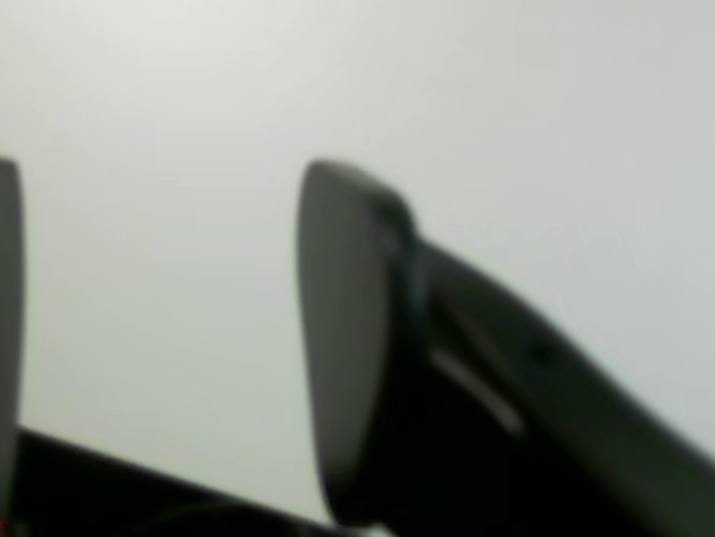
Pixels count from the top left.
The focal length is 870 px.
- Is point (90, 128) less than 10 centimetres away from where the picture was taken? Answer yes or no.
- No.
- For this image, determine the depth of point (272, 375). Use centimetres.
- 18.9 centimetres.
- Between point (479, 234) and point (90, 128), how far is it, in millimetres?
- 91 millimetres.
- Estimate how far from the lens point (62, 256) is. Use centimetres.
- 19.1 centimetres.
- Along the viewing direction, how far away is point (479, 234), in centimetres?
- 19.8 centimetres.
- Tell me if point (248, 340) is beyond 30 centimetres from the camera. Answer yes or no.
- No.
